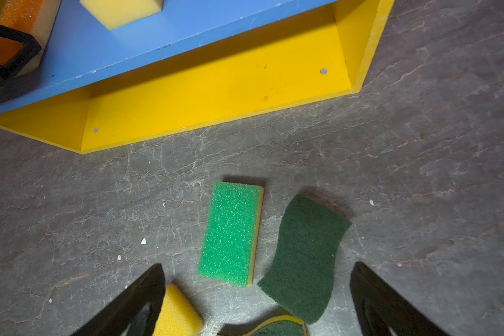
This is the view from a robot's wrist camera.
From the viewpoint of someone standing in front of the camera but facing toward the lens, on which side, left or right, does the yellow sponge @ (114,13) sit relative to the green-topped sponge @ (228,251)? right
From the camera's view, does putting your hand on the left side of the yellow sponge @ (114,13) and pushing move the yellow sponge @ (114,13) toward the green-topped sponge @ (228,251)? yes
